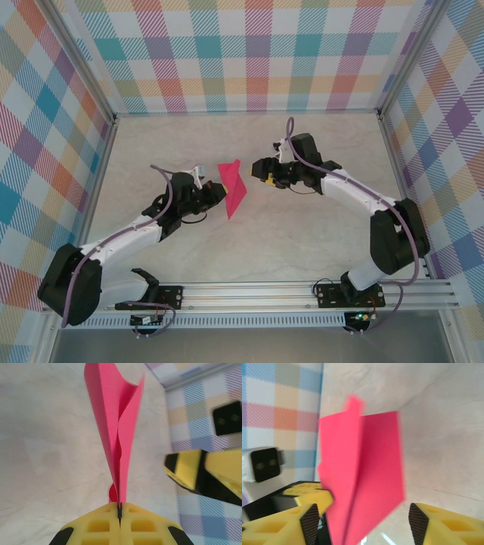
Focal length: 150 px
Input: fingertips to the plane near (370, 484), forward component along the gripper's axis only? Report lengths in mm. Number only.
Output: 58
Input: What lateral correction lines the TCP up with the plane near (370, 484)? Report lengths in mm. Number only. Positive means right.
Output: +8
